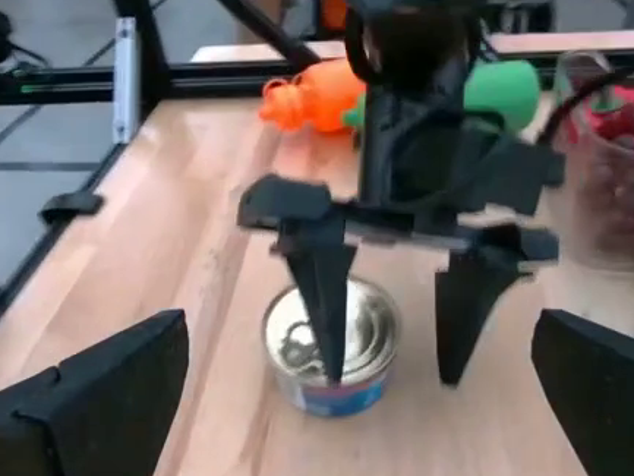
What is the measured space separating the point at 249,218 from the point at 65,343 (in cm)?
21.6

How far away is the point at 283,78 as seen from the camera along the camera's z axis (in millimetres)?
629

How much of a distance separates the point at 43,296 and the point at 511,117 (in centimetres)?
46.6

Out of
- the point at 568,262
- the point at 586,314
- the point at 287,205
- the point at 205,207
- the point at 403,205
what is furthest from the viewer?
the point at 205,207

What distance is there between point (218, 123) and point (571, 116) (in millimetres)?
392

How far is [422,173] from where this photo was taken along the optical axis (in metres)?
0.23

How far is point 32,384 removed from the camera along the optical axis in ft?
0.22

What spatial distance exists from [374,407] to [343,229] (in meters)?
0.13

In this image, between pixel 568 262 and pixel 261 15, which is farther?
pixel 261 15

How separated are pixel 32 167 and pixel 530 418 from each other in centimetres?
256.3

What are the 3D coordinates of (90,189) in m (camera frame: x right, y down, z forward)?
(-0.239, -0.051, 0.496)

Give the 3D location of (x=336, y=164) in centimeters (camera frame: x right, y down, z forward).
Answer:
(2.0, -7.6, 49.9)

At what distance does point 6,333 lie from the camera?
36.0 cm

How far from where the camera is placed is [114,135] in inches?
22.70

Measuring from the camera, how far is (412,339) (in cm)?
32.6

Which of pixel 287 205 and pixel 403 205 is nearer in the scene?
pixel 287 205

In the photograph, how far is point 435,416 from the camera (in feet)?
0.93

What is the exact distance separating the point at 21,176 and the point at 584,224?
2.50 m

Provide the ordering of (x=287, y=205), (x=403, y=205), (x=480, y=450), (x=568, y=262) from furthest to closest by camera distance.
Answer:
(x=568, y=262) > (x=480, y=450) > (x=403, y=205) > (x=287, y=205)

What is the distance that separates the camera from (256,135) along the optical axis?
1.837 ft

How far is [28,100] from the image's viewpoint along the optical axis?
685 millimetres

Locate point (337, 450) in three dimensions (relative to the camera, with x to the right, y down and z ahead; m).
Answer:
(0.012, 0.123, 0.272)
